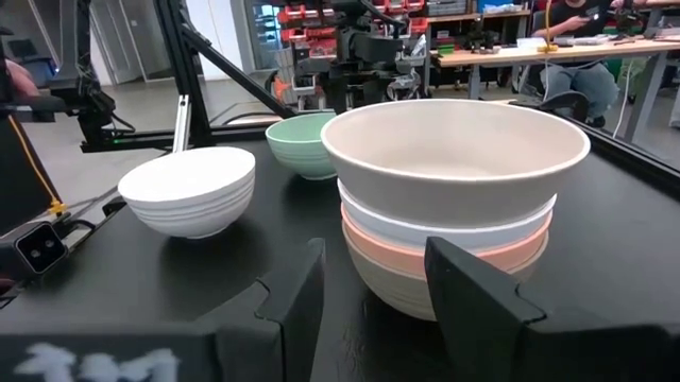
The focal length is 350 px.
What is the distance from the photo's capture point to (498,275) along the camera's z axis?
3.05 inches

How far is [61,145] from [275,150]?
14.212 feet

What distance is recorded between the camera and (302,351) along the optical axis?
7.4 centimetres

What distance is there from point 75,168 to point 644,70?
4973mm

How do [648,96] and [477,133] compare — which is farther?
[648,96]

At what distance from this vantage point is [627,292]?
285 mm

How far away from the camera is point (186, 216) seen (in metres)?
0.351

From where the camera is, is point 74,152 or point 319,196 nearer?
point 319,196

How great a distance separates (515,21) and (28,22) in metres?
5.790

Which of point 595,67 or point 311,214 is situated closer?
point 311,214

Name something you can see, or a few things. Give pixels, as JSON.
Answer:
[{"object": "seated person", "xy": [575, 16]}]

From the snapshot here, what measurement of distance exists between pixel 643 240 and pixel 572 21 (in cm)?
283.1

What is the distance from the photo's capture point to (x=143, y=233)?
1.418 ft

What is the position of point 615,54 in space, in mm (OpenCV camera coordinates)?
(1780, -899, 2208)

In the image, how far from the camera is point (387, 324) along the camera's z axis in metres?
0.277

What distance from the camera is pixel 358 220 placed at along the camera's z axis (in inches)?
8.78

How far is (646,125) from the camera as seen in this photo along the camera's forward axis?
3076mm

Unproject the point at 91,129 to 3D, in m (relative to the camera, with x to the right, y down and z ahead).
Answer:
(-0.555, -0.140, 0.757)
